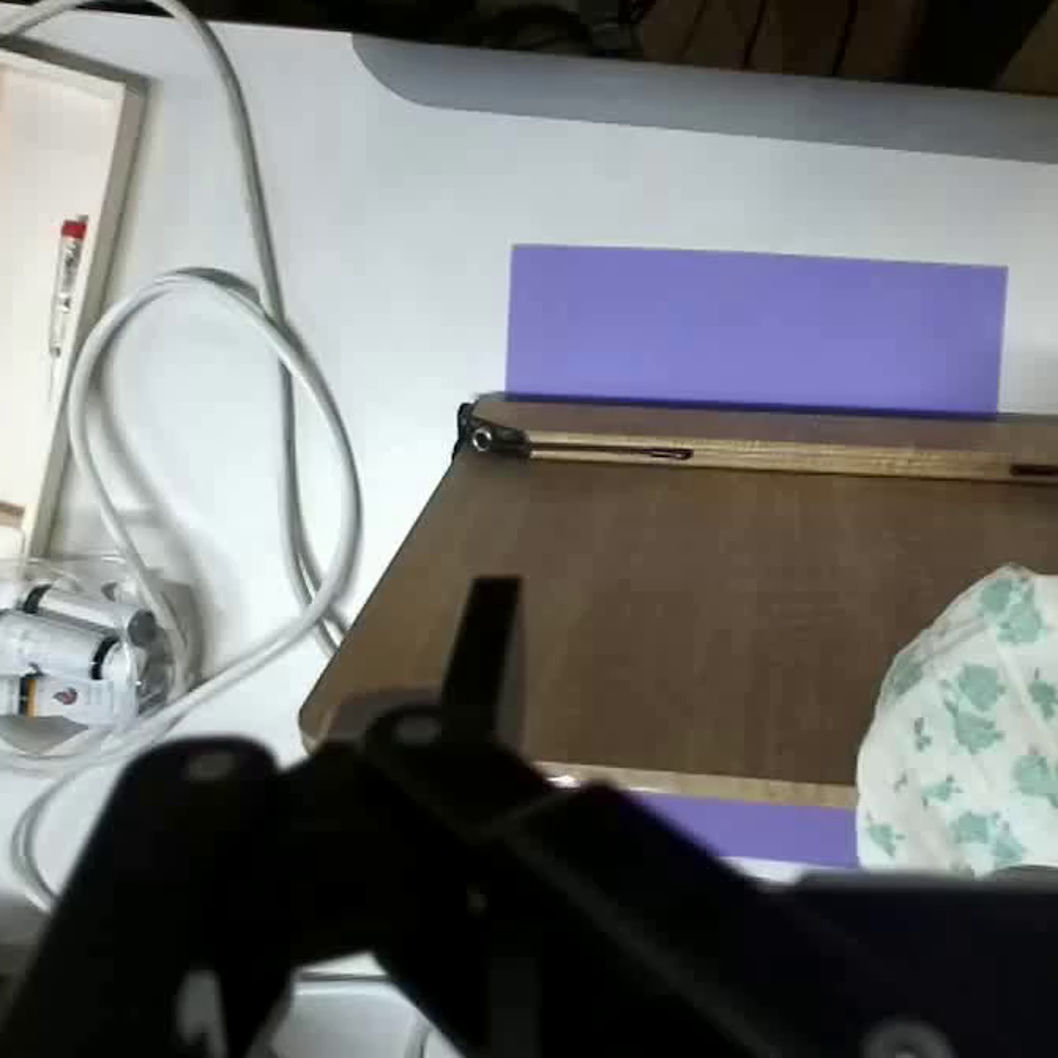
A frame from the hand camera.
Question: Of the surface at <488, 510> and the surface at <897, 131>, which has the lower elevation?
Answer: The surface at <897, 131> is lower.

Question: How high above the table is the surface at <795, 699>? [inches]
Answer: It's 8.3 inches up.

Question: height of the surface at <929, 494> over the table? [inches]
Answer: It's 2.3 inches up.

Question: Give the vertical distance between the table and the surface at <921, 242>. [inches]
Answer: It's 0.0 inches up.

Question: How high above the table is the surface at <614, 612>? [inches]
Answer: Its height is 6.5 inches.

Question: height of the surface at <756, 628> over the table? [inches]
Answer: It's 6.7 inches up.

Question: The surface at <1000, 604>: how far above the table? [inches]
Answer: Its height is 9.8 inches.

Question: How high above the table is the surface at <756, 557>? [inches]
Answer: Its height is 4.7 inches.

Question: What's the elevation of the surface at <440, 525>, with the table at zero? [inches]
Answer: It's 4.3 inches up.

